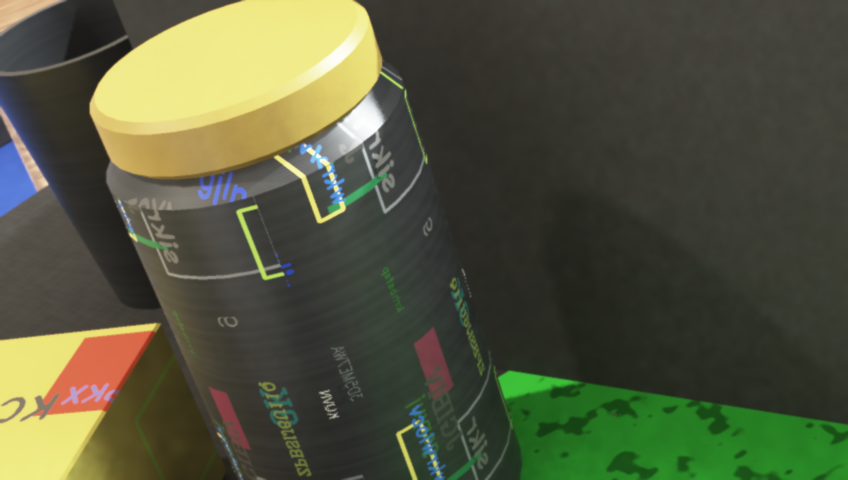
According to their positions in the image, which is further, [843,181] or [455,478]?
[455,478]

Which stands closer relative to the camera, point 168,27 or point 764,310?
point 764,310

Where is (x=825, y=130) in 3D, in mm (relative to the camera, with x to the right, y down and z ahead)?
(93, -25, 359)

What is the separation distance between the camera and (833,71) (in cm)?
34.9

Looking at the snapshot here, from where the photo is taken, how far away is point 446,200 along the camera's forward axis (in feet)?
1.46

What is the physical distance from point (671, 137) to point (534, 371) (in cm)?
10.7

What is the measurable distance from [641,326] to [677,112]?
0.243 ft

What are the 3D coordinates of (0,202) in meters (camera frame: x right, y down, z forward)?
(-0.664, -0.059, 2.419)

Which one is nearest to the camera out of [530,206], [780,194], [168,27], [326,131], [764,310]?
[326,131]

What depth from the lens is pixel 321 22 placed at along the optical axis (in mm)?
364

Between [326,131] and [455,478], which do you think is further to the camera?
[455,478]

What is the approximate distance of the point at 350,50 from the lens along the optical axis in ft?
1.14

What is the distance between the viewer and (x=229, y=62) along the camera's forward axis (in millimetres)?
358

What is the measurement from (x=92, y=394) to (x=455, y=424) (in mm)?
102

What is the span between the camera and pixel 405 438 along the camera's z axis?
1.244ft

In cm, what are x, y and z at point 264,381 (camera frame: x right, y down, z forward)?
(-3.8, 3.4, 36.8)

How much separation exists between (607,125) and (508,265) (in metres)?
0.07

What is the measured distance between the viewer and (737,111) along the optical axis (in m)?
0.37

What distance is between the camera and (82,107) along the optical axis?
1.698 ft

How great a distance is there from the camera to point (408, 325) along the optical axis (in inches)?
14.56

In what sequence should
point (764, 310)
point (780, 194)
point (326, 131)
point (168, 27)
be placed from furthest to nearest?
point (168, 27), point (764, 310), point (780, 194), point (326, 131)

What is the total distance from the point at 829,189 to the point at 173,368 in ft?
0.63

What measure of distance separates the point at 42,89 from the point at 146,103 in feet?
0.58
